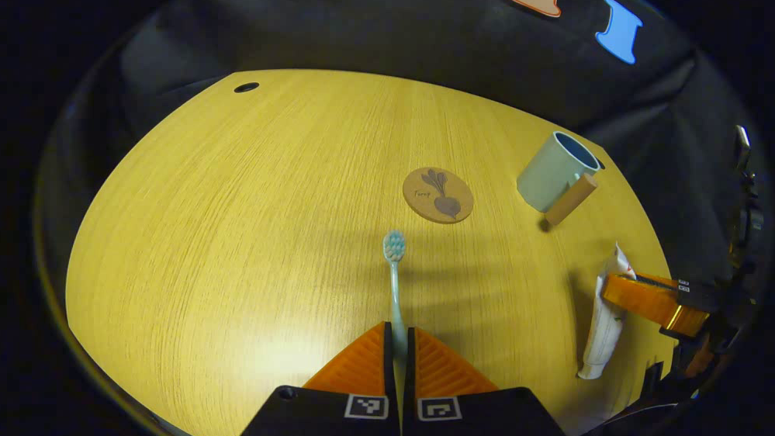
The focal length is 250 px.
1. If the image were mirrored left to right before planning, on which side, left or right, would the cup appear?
left
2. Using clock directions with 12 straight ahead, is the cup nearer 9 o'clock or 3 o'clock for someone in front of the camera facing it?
9 o'clock
